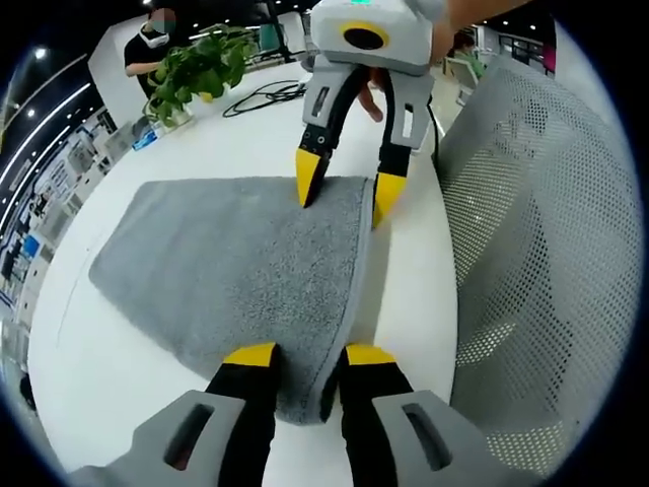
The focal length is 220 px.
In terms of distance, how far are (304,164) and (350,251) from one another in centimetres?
7.8

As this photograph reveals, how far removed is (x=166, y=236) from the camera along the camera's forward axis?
0.187 metres

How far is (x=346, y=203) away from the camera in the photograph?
0.554ft

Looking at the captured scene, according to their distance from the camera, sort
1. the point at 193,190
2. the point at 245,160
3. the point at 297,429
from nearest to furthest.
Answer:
the point at 297,429
the point at 193,190
the point at 245,160

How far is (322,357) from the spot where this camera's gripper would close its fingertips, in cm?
2.1

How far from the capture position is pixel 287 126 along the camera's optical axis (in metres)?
0.327

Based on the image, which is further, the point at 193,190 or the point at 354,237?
the point at 193,190

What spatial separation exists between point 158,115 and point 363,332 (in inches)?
31.75

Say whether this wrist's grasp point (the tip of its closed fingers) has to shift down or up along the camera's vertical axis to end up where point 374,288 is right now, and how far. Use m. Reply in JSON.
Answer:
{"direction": "up", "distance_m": 0.021}

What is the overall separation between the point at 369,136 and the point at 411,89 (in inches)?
6.30

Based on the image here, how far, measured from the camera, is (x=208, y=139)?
1.243 ft

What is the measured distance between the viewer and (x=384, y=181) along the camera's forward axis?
14.5 cm

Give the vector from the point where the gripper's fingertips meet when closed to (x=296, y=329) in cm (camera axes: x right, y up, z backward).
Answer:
(-1.0, 0.2, 0.4)

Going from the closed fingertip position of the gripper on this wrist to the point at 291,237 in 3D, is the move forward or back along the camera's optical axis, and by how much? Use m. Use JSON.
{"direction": "forward", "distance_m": 0.036}

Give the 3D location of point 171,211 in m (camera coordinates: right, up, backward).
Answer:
(-0.173, 0.041, -0.209)

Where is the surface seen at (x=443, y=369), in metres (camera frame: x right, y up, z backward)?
(0.080, -0.078, -0.103)

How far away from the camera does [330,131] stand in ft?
0.493

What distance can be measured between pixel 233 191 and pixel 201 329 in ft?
0.460

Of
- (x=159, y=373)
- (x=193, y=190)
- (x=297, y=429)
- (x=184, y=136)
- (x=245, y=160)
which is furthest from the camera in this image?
(x=184, y=136)

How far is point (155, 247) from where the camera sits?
18.3cm

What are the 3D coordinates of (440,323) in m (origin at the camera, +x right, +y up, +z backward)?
(0.082, -0.051, -0.121)

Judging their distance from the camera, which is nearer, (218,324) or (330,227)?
(218,324)

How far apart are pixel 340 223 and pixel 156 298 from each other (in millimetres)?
172

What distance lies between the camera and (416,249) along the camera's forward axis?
157 mm

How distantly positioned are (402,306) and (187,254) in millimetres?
182

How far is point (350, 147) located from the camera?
25.4cm

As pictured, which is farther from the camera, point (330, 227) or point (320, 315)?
point (330, 227)
